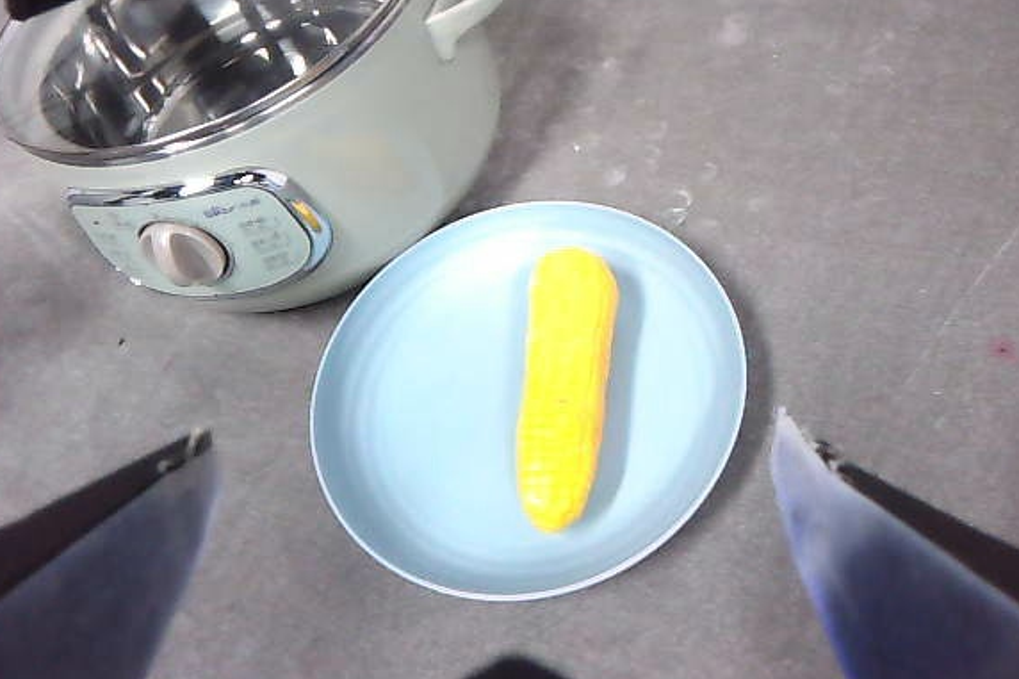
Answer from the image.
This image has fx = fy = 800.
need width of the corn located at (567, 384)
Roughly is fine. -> Approx. 4 cm.
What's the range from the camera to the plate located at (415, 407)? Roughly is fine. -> Approx. 39 cm.
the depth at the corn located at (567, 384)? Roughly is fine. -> Approx. 34 cm.
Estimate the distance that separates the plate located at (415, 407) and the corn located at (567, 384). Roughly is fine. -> Approx. 9 cm.
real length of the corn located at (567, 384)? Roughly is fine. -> Approx. 13 cm.
